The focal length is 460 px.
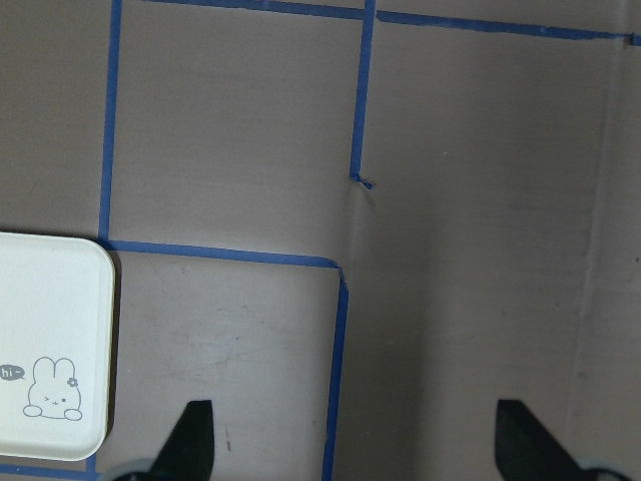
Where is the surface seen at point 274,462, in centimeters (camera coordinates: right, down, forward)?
(-4.9, 22.5, 47.4)

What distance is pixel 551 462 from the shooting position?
0.368 ft

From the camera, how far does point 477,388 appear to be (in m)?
0.47

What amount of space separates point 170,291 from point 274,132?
0.19 m

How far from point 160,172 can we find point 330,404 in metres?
0.28

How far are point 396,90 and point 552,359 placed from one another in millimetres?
310

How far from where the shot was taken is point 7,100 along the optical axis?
449 millimetres

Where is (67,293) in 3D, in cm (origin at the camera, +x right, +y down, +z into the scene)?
(-25.4, 5.0, 46.1)

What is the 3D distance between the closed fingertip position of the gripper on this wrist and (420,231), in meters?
0.32

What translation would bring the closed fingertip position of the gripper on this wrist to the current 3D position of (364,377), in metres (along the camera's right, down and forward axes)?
(0.029, 0.078, 0.308)

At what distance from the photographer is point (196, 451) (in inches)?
5.00

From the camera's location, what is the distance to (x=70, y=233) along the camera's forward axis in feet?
1.50

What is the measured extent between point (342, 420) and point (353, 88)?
33.0 centimetres

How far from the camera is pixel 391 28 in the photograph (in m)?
0.45

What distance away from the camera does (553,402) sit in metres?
0.47

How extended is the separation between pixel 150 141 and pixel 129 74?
0.07 metres

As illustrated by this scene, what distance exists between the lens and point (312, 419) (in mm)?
471

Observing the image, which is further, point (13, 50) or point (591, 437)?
point (591, 437)

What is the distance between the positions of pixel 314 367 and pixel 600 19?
43.9 cm

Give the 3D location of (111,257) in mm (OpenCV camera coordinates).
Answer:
(-209, 14, 460)

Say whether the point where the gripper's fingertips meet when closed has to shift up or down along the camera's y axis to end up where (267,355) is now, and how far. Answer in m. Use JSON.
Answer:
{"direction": "down", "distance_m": 0.056}

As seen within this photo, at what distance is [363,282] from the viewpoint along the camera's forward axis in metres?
0.46

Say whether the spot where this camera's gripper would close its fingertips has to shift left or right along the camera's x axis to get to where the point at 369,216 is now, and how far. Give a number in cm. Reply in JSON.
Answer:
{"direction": "right", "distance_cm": 3.3}
